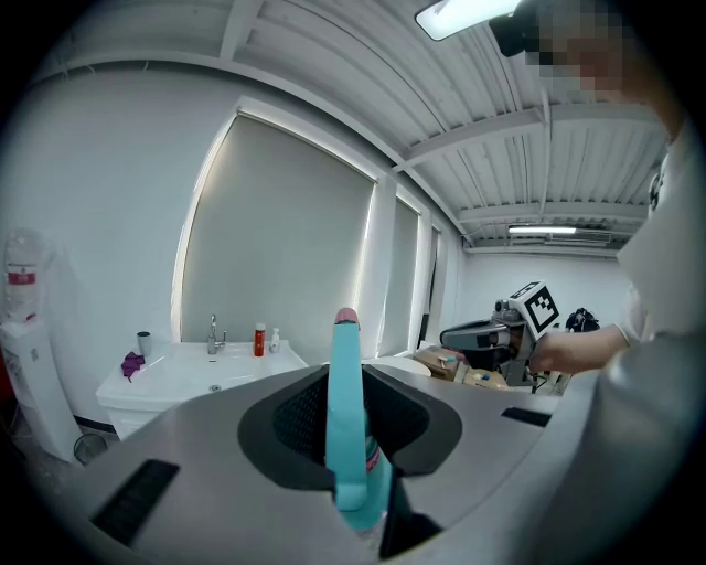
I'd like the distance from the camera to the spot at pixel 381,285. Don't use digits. one hundred sixty-nine centimetres
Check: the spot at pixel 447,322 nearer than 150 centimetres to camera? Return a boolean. false
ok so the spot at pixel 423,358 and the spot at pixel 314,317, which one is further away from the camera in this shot the spot at pixel 423,358
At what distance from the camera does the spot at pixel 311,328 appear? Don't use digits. one hundred thirty-eight centimetres
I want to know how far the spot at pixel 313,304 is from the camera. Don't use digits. one hundred thirty-eight centimetres
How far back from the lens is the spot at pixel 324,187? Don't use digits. one hundred thirty-five centimetres
